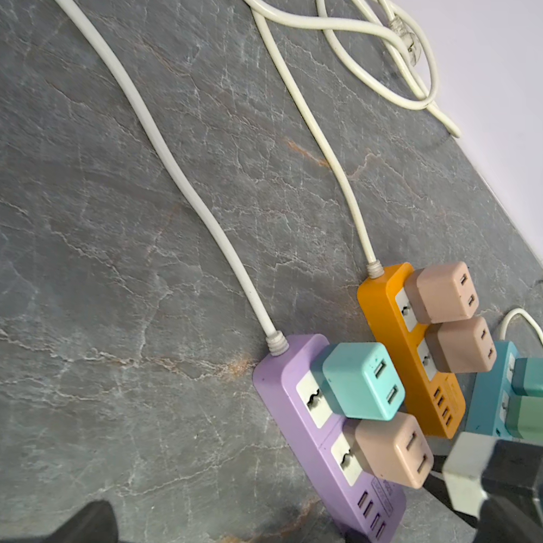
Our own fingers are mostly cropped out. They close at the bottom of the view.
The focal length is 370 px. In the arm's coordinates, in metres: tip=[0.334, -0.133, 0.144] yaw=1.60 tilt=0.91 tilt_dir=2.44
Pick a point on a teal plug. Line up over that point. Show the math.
Teal plug: pixel (361, 379)
Spot straight below the gripper: (121, 451)
Offset right in the picture: about 0.106 m
Offset up in the picture: about 0.034 m
Picture right, in the arm's axes = (cos(yaw), sin(yaw)) = (cos(1.60), sin(1.60)) = (-0.029, 1.000)
Picture up, in the arm's axes = (-sin(yaw), cos(yaw)) = (-1.000, -0.029)
Move = offset right * picture right + offset up * picture up = 0.106 * (-0.029, 1.000) + 0.034 * (-1.000, -0.029) = (-0.037, 0.105) m
Target = tip + move = (0.334, -0.133) + (-0.037, 0.105) = (0.297, -0.028) m
Length of the move = sqrt((-0.037)^2 + 0.105^2) = 0.111 m
Already lined up (within 0.02 m)? 0.111 >= 0.02, so no
